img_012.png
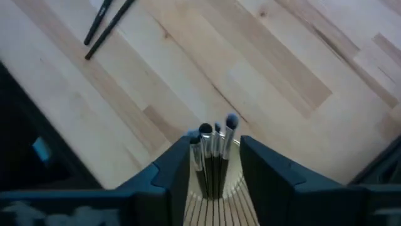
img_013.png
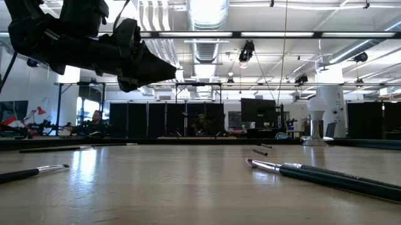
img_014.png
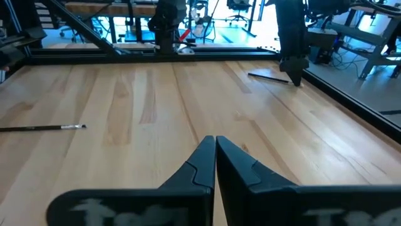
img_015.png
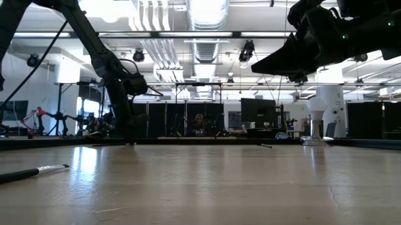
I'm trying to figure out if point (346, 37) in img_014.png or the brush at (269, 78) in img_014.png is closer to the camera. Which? the brush at (269, 78) in img_014.png
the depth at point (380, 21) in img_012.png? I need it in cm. 24 centimetres
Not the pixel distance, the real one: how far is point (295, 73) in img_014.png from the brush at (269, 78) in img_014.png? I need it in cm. 7 centimetres
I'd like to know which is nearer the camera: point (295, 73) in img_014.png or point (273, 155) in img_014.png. point (273, 155) in img_014.png
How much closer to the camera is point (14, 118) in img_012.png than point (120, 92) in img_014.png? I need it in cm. 17 centimetres
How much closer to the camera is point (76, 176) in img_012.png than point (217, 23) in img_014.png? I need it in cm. 413 centimetres
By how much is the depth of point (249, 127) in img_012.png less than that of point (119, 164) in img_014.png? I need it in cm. 4 centimetres
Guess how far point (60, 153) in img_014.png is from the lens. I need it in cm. 29 centimetres
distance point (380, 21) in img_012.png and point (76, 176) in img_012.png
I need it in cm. 41 centimetres
